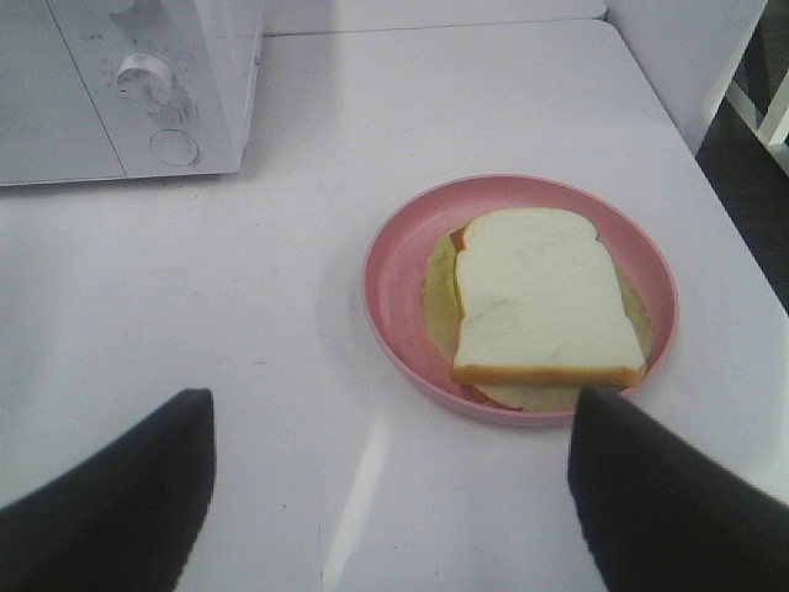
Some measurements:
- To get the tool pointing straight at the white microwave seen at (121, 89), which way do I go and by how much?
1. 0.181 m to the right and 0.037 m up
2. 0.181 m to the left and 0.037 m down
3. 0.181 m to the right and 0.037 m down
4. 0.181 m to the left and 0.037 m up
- 4.
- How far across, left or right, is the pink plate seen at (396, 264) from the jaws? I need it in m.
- 0.008 m to the right
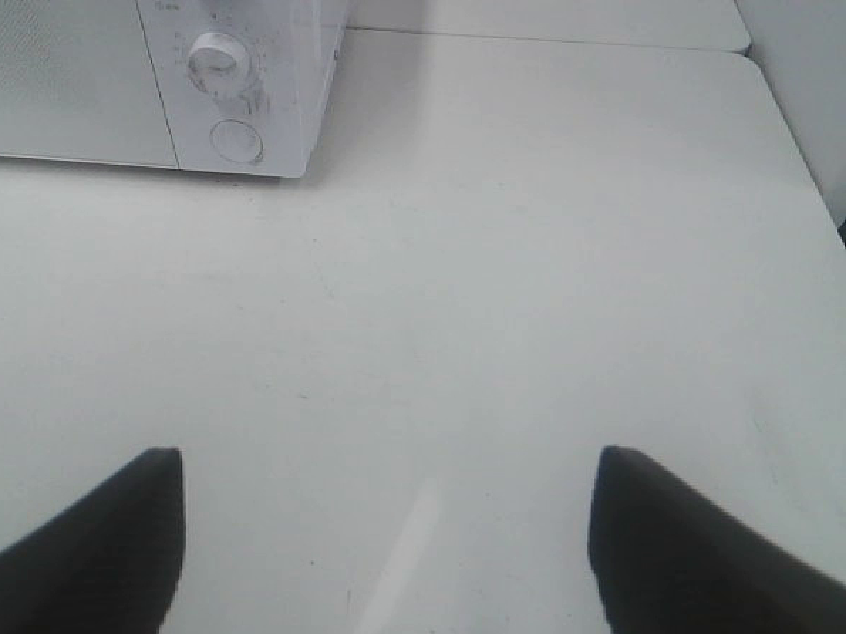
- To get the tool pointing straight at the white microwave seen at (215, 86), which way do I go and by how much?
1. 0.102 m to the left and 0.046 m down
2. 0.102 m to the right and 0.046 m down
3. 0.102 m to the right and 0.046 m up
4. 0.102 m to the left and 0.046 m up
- 4.
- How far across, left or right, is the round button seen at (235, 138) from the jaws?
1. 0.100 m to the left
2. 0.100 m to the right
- 1.
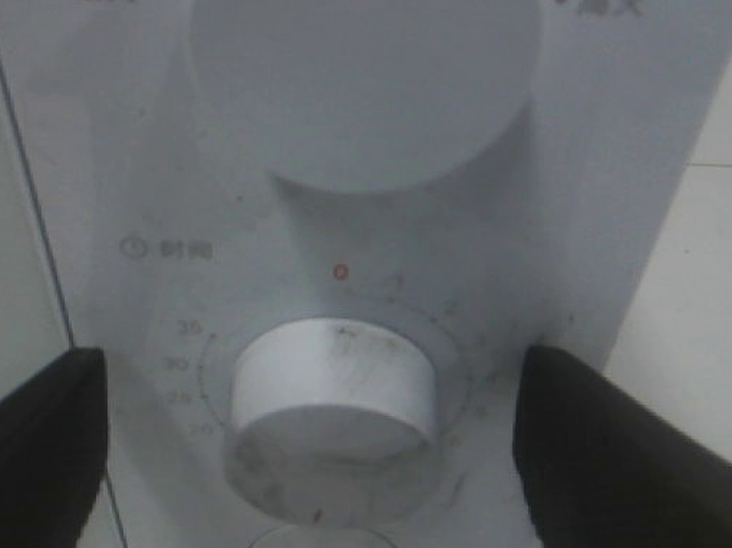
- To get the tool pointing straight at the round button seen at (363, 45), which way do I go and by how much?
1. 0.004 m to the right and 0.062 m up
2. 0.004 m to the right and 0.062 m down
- 1.
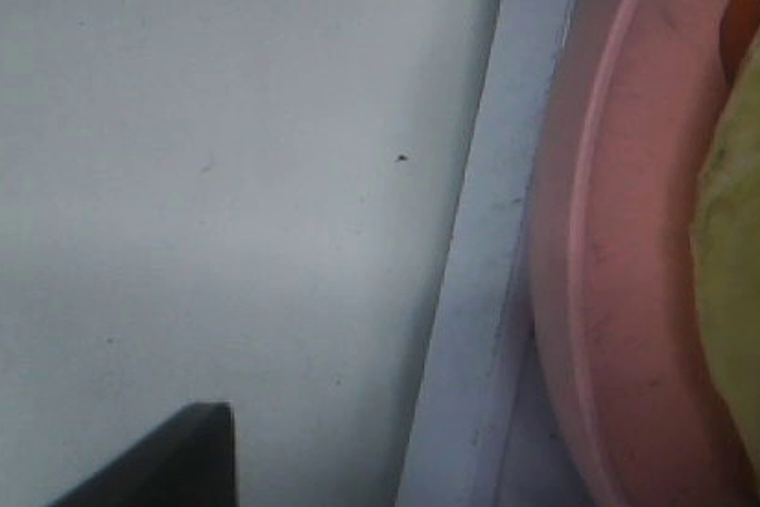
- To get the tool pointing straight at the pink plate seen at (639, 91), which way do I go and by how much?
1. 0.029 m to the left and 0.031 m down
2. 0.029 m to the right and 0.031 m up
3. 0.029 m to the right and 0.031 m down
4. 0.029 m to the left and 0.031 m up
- 2.
